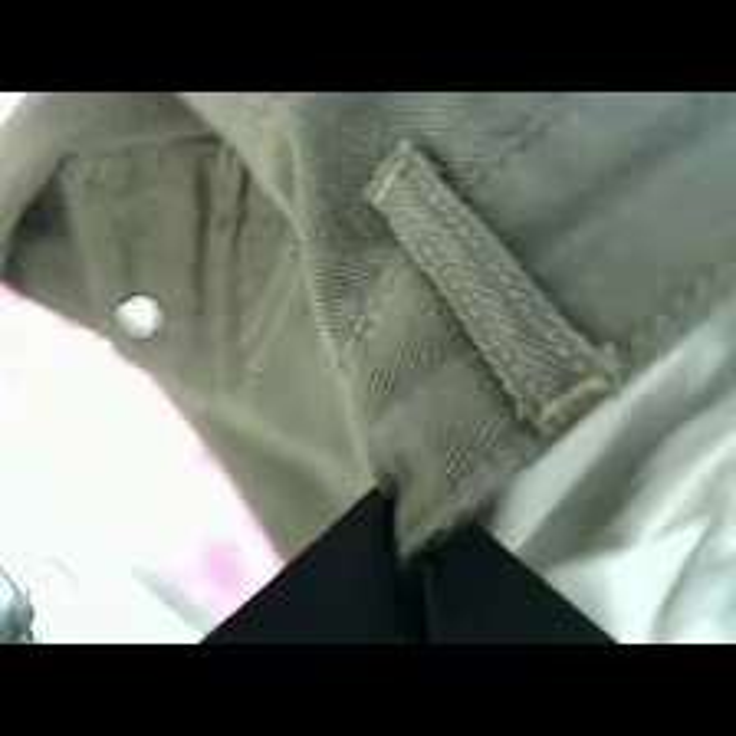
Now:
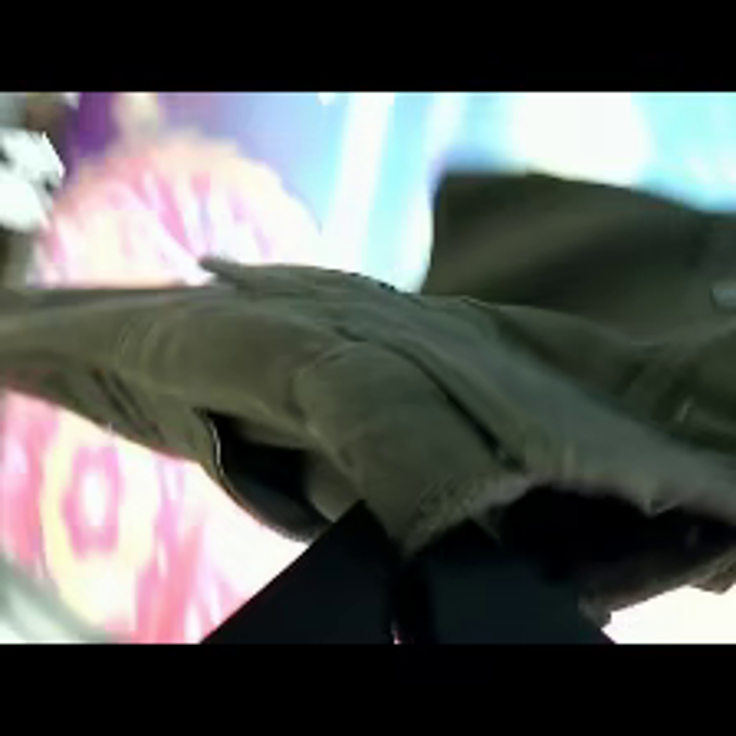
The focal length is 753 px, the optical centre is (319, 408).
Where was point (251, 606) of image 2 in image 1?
on the gripper
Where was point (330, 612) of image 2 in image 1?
on the gripper
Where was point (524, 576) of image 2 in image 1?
on the gripper
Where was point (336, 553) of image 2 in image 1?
on the gripper
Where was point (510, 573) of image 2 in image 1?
on the gripper
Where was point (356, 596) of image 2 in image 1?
on the gripper
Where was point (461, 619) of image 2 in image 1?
on the gripper
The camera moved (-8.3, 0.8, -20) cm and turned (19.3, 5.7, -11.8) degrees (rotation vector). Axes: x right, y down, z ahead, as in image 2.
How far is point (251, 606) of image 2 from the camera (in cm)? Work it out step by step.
Same point in image 1: it moves with the camera, so can't triangulate
Depth by eye ~ 10.9 cm
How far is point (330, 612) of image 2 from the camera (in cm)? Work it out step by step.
Same point in image 1: it moves with the camera, so can't triangulate
Depth by eye ~ 10.6 cm
